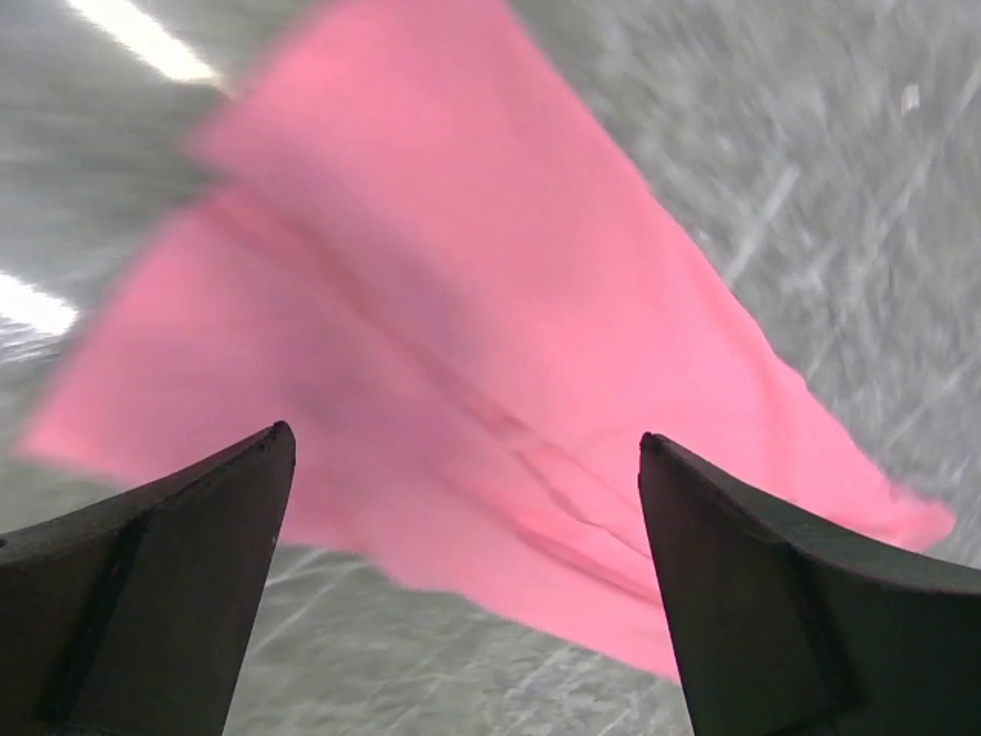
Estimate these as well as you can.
Am I to the right of the pink cloth at pixel (434, 276), meaning I should slide left? Answer yes or no. -> yes
Robot, how far forward along the gripper's axis is the pink cloth at pixel (434, 276) from your fingertips? [cm] Don't use digits. -> ten centimetres
